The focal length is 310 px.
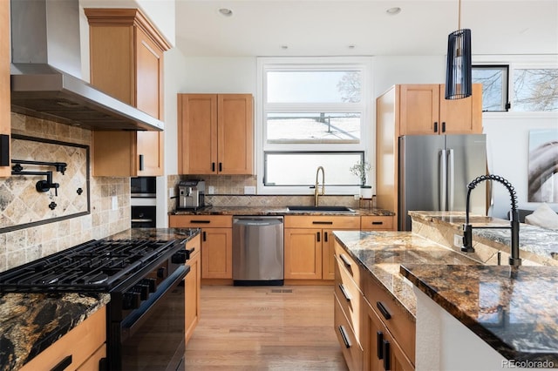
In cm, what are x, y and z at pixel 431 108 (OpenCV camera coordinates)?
(176, -89, 357)

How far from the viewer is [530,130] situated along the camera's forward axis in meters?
4.29

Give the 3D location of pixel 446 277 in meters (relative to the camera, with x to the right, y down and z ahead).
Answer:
(0.44, 0.24, 0.81)

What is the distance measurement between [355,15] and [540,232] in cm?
256

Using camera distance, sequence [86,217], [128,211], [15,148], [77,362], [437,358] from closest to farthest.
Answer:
[437,358], [77,362], [15,148], [86,217], [128,211]

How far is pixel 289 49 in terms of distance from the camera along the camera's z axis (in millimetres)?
3969

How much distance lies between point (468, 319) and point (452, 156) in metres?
3.23

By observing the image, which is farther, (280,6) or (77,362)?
(280,6)

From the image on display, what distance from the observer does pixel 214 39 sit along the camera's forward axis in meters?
3.69

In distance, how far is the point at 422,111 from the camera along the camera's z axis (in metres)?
3.57

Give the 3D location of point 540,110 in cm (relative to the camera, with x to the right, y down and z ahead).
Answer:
(367, -106, 432)

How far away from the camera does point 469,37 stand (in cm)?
192

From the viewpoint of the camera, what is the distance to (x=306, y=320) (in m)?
2.82

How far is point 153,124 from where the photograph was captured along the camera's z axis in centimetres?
188

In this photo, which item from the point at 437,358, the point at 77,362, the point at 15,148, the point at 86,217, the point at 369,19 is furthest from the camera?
the point at 369,19

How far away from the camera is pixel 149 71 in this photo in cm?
225

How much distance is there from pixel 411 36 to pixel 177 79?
2909mm

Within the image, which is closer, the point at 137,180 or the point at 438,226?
the point at 438,226

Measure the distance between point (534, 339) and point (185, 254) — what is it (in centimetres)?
177

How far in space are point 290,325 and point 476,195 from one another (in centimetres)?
249

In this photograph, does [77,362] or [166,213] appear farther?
[166,213]

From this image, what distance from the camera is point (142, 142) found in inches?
85.3

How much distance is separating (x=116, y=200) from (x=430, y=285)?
230 cm
